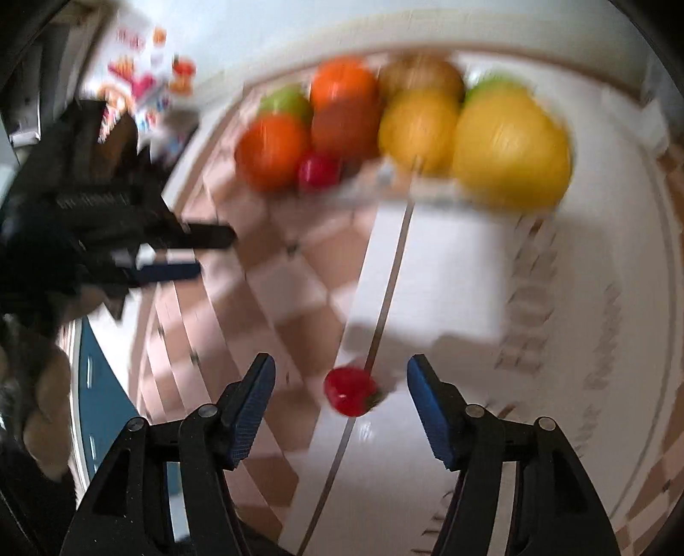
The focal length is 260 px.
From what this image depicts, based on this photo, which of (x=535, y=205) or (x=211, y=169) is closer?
(x=535, y=205)

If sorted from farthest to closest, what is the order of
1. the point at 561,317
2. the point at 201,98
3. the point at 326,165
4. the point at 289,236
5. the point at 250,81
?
the point at 201,98
the point at 250,81
the point at 289,236
the point at 326,165
the point at 561,317

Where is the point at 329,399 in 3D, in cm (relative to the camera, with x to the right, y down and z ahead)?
(-0.6, 6.0, 13.8)

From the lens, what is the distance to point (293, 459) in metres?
0.163

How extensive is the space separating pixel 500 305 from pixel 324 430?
0.445ft

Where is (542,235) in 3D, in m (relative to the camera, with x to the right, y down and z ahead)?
(0.126, -0.034, 0.127)

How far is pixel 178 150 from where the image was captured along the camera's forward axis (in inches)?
14.97

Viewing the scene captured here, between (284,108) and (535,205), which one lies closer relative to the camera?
(535,205)

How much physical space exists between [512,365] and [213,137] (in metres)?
0.447

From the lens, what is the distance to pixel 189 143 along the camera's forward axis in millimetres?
362

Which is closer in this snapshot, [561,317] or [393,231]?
[561,317]

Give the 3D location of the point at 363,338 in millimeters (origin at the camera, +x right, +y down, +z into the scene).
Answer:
(15, 30, 163)

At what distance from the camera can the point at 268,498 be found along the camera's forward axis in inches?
6.40

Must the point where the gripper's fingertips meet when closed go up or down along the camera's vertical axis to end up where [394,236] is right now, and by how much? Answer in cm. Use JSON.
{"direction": "up", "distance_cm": 7.2}

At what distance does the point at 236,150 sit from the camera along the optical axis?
0.171 metres

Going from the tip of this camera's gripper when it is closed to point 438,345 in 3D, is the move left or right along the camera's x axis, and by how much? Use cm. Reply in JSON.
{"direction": "right", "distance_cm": 5.5}

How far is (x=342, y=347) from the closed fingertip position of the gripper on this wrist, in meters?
0.038

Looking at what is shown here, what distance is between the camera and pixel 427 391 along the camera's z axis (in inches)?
3.46

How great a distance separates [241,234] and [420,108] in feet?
0.609

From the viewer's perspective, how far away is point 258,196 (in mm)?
234

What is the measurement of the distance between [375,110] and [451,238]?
0.320 feet

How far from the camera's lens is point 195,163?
1.058ft

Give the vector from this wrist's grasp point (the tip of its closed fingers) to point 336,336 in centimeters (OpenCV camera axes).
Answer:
(-0.4, -0.6, 4.1)

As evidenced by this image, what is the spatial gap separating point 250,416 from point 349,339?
0.094m

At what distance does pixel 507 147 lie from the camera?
81 millimetres

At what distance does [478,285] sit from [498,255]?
23mm

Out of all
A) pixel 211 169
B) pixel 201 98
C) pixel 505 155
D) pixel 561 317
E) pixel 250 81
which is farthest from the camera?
pixel 201 98
